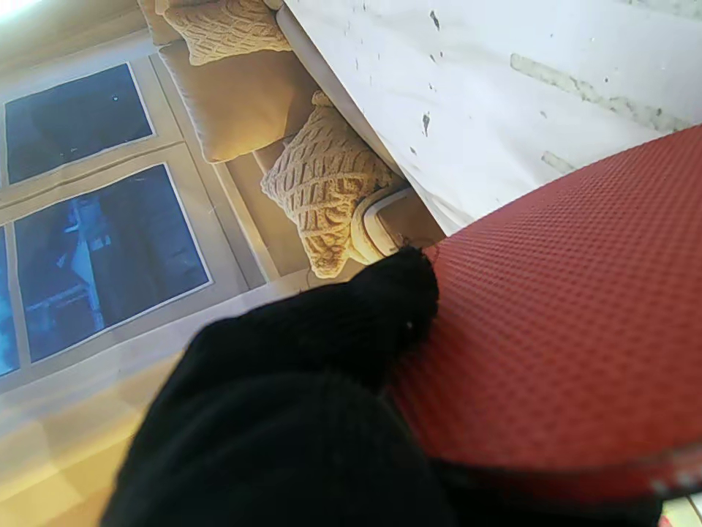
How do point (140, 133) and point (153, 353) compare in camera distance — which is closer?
point (153, 353)

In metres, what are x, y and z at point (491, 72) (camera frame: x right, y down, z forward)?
(0.085, -0.115, 0.239)

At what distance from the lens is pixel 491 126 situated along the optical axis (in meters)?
0.263

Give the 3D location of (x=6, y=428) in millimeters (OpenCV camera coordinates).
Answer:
(-352, 169, 417)

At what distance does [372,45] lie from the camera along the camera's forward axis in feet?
1.211

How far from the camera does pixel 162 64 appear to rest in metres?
0.718

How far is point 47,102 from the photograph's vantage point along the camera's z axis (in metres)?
0.691

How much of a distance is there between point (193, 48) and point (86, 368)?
0.578 metres

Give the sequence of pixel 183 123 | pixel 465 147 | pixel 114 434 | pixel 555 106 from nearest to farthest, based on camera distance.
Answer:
pixel 555 106, pixel 465 147, pixel 114 434, pixel 183 123

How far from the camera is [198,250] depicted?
0.512 metres

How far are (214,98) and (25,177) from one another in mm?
300

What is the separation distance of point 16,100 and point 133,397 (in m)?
0.608

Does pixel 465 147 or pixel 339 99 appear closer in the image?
pixel 465 147

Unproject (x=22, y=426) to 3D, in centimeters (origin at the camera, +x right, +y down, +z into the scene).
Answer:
(-33.6, 16.7, 41.6)

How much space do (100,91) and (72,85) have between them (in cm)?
6.3

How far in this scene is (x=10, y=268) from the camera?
0.523 m

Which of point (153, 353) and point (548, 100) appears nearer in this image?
point (548, 100)

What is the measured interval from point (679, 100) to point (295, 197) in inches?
17.56

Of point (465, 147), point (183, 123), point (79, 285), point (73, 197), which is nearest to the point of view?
point (465, 147)

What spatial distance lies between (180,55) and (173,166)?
27.3cm

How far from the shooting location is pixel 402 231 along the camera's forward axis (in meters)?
0.508

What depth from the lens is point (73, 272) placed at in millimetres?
511

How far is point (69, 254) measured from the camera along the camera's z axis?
1.723 feet
